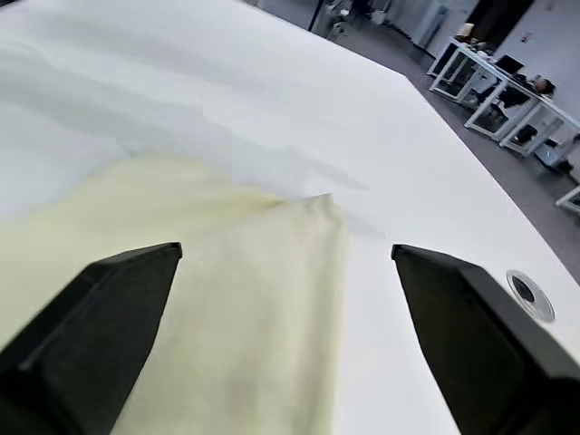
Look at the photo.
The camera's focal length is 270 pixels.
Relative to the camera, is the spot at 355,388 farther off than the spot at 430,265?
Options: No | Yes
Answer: Yes
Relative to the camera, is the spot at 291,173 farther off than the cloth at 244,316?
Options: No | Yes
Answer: Yes
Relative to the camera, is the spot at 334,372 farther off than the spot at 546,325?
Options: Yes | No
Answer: No
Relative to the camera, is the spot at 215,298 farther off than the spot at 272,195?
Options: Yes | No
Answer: No
